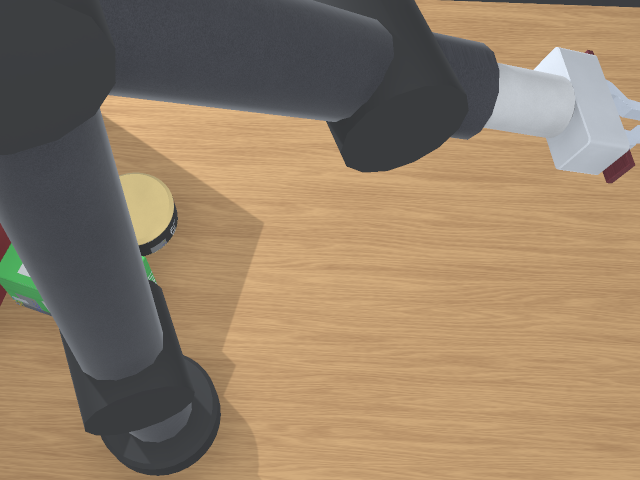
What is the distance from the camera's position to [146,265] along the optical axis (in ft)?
2.688

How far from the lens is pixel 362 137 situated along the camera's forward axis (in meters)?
0.511

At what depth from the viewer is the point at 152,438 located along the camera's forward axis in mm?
758

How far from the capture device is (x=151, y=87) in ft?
1.226

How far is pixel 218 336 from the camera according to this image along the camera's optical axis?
85.1 cm

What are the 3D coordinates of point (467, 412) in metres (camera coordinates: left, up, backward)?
(-0.138, -0.162, -0.816)

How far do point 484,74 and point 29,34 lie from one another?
0.323 metres

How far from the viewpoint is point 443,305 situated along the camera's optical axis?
0.865 meters

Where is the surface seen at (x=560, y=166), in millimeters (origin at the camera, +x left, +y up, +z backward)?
(-165, 50, -596)

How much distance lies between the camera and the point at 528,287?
873mm

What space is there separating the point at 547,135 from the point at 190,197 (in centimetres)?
43.9

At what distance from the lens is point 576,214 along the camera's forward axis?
90.9 centimetres

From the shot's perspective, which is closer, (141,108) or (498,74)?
(498,74)

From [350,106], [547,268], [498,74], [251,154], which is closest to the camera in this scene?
[350,106]

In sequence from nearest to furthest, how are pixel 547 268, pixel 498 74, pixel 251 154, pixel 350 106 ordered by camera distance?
1. pixel 350 106
2. pixel 498 74
3. pixel 547 268
4. pixel 251 154

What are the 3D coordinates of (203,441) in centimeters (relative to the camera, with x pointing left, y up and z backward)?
(10.3, -17.9, -77.3)

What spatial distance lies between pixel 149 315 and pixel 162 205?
320mm

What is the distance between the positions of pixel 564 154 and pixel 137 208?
1.479 ft

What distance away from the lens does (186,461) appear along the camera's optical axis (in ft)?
2.534

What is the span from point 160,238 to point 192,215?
0.171ft

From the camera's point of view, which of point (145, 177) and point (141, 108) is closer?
point (145, 177)

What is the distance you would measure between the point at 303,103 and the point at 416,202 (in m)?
0.475
